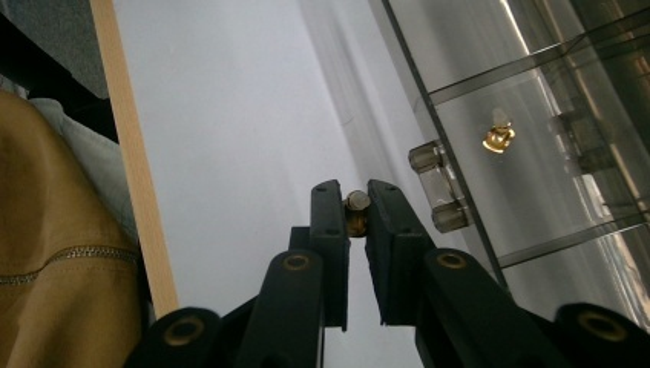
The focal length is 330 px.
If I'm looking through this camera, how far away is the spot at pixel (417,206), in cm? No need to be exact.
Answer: 17 cm
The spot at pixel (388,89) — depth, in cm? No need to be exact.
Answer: 18 cm
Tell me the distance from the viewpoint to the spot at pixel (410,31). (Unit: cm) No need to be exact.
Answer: 19 cm
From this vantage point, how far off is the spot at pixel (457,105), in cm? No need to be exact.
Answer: 18 cm
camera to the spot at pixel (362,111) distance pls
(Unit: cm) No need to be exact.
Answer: 18 cm
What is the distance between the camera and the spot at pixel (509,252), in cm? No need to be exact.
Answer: 17 cm
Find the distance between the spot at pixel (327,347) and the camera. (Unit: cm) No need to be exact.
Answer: 17 cm
